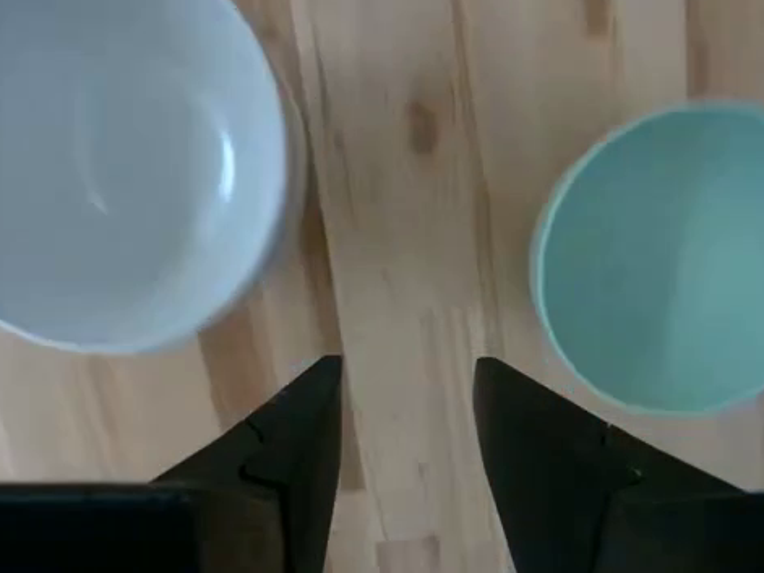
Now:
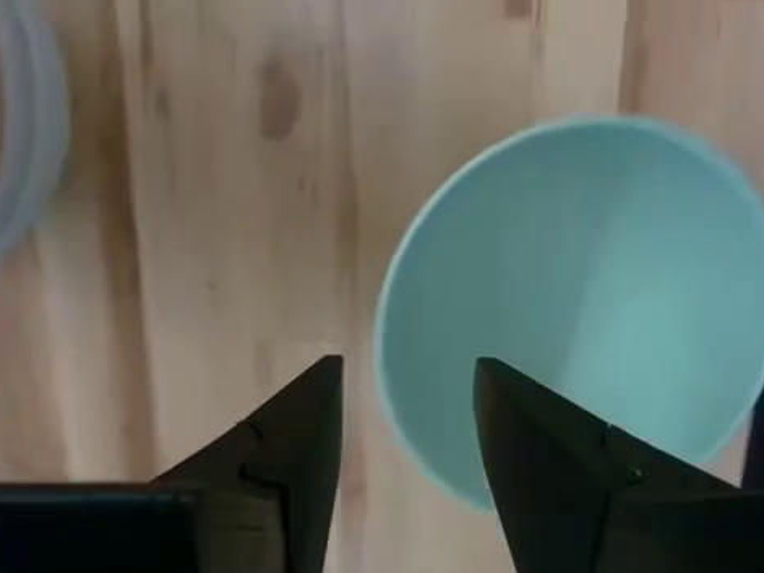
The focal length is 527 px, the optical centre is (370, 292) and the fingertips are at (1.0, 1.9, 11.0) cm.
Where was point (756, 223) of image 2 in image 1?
out of view
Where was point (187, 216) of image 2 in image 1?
[363, 226]
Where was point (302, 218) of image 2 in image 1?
[448, 215]
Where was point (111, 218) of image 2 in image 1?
[308, 237]
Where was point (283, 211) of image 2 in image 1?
[433, 212]
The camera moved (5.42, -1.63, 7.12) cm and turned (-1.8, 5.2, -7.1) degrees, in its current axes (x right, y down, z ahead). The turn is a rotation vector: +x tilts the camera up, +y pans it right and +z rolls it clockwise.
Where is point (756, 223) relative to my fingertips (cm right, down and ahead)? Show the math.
In image 1: out of view, so can't triangulate
Depth by eye ≈ 19.7 cm
Right of the camera ≈ 14.6 cm
Down from the camera ≈ -2.6 cm
From the fingertips = (right, down, depth) − fingertips = (14.6, -2.6, 19.7) − (1.0, 1.9, 11.0) = (13.6, -4.5, 8.7) cm
Between the fingers? no
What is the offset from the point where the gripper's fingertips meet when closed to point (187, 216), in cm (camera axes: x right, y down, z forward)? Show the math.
In image 1: (363, 226)
Lens distortion: small
Corrected for the turn = (363, 226) rotated by (1.8, -5.2, 7.1) degrees = (324, 205)
Disparity in x = 324 − 187 = 137 px
Pixels from centre = 324 − 370 = -46 px
Depth = (focal length × move right − pixels from centre × move ahead) / disparity = (527 × 5.42 − (-46) × 7.12) / 137 = (2856.34 − (-327.52)) / 137 = 3183.86 / 137 = 23.2 cm
Right of the camera = (x − centre x) × depth / focal length = (187 − 370) × 23.2 / 527 = -8.1 cm
Down from the camera = (y − centre y) × depth / focal length = (216 − 292) × 23.2 / 527 = -3.3 cm
From the fingertips = (right, down, depth) − fingertips = (-8.1, -3.3, 23.2) − (1.0, 1.9, 11.0) = (-9.1, -5.2, 12.2) cm
Between the fingers? no
